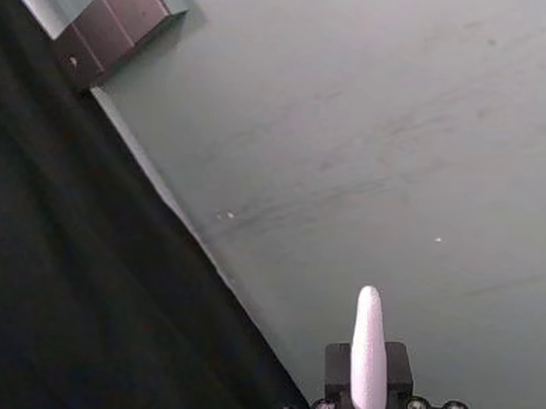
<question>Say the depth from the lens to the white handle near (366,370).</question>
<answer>5.8 inches</answer>
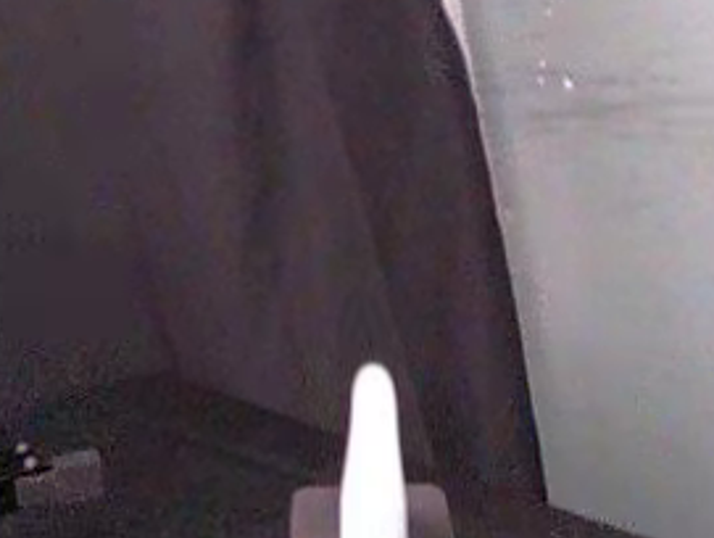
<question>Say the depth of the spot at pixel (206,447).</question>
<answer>28.5 inches</answer>
